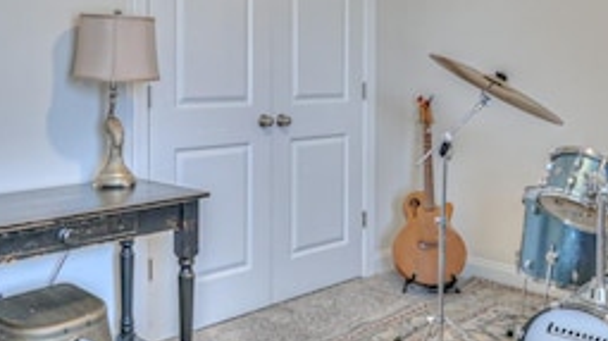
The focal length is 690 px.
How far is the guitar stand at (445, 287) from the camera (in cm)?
380.4
